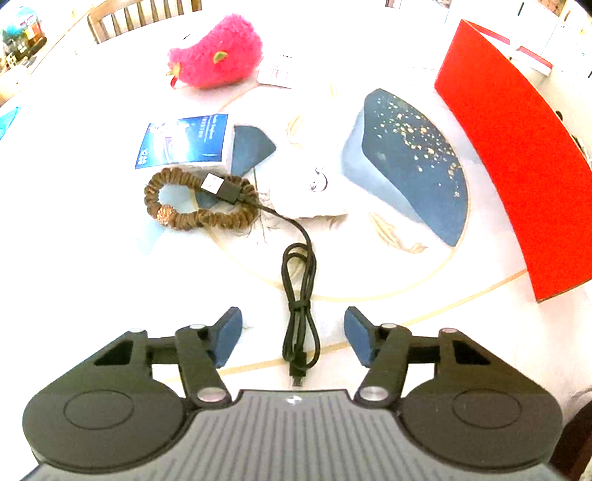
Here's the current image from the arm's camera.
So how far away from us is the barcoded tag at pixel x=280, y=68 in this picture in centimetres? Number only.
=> 25.0
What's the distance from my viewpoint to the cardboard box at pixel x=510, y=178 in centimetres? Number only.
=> 19.1
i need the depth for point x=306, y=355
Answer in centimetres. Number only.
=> 15.7
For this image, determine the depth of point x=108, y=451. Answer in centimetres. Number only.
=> 3.4
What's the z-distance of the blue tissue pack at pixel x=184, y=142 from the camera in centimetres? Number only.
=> 18.7
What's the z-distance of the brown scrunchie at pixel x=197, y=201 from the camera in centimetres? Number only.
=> 19.9
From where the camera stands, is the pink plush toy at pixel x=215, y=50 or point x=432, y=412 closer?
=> point x=432, y=412
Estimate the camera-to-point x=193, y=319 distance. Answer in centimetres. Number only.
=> 16.7
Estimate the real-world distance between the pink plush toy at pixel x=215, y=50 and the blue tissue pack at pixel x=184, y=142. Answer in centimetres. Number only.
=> 9.5
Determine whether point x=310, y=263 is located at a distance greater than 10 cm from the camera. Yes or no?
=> yes
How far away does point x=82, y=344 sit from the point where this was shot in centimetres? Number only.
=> 15.3
